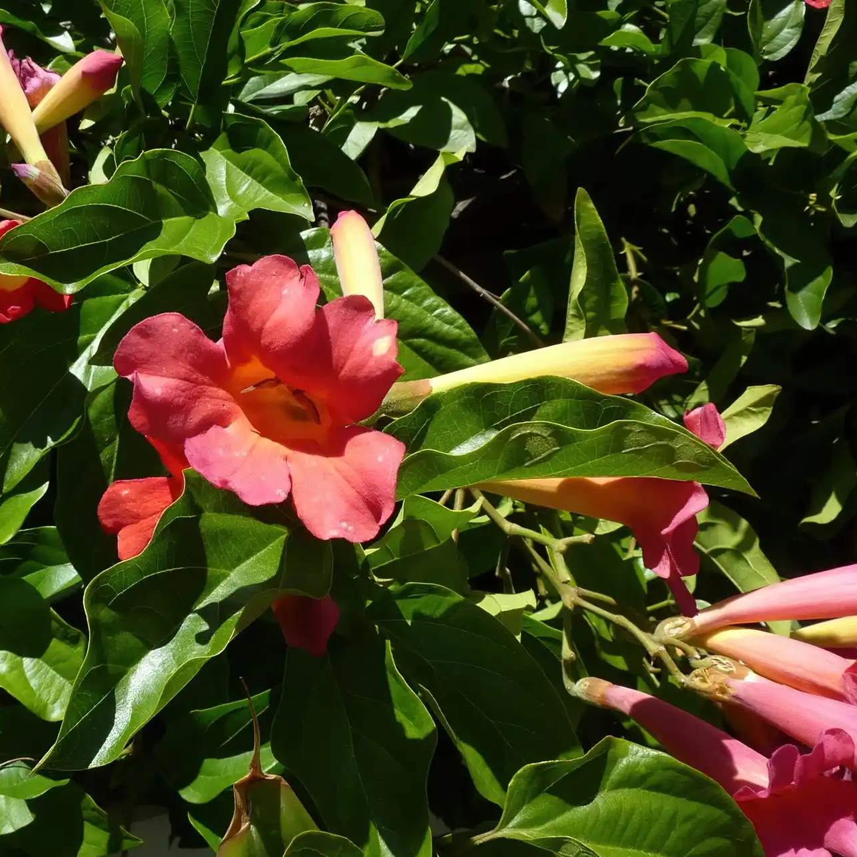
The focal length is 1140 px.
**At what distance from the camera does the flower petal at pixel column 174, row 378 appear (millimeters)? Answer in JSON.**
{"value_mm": 220}

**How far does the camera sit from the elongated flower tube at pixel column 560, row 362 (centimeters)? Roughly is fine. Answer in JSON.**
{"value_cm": 25}

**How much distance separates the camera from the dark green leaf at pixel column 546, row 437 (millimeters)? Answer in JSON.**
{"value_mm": 221}

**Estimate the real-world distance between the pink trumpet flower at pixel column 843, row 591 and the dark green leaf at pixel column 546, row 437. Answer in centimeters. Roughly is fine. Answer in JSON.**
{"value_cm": 12}

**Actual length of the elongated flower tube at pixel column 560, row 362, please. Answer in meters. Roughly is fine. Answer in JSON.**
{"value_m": 0.06}

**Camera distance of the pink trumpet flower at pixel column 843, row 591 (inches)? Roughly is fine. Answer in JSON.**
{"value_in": 11}

